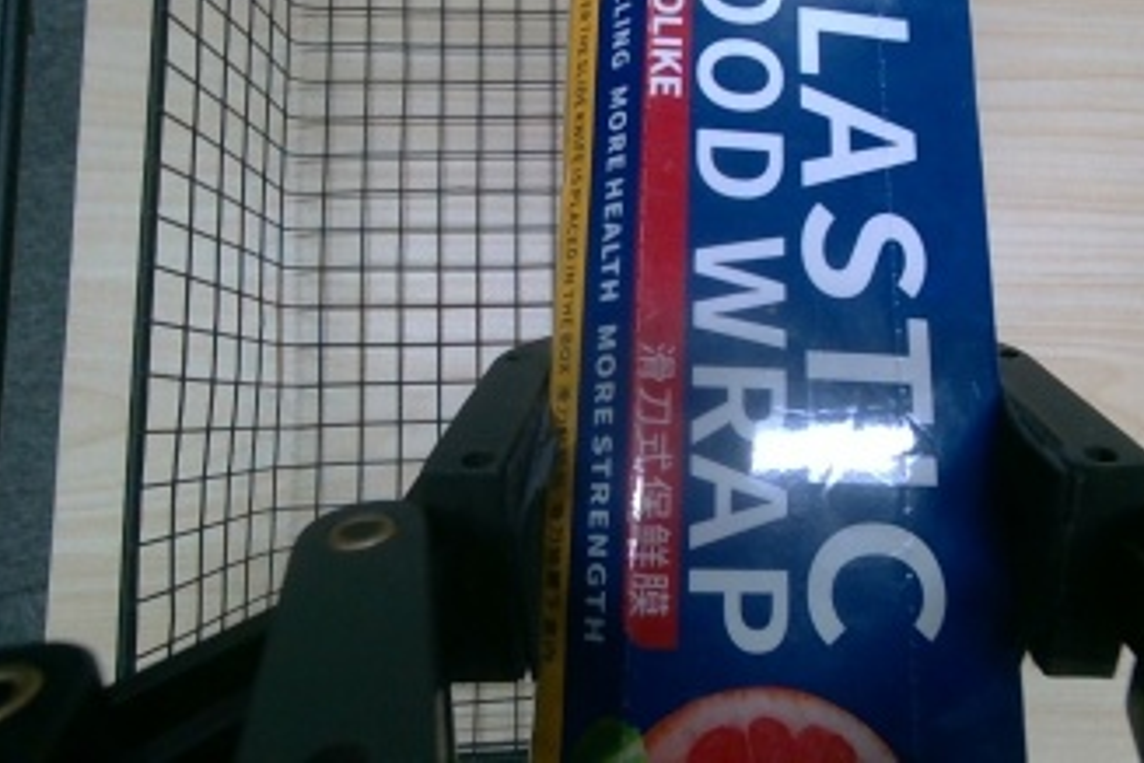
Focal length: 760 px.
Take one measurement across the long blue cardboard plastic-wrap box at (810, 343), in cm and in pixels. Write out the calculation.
Actual size ≈ 5.2 cm
Edge pixels: (558, 343), (995, 343)
Apparent size = 995 - 558 = 437 px
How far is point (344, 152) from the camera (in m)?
0.258
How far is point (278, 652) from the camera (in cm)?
5.5
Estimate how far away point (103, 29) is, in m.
0.255
